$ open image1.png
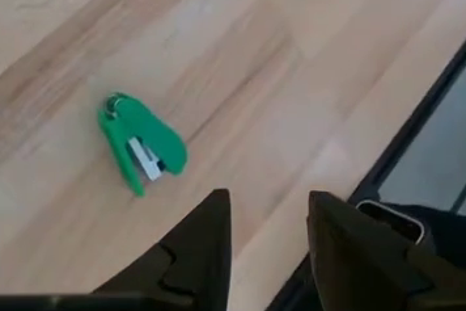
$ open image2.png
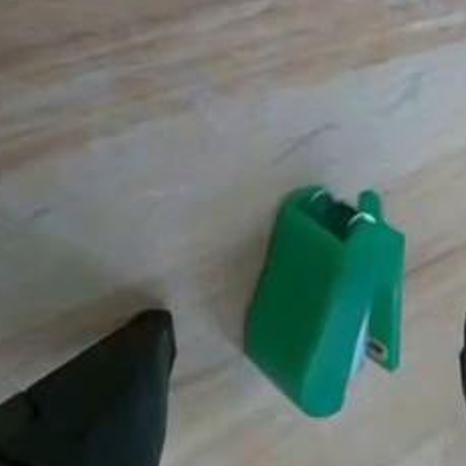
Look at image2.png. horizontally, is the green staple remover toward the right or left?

right

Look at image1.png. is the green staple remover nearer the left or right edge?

left

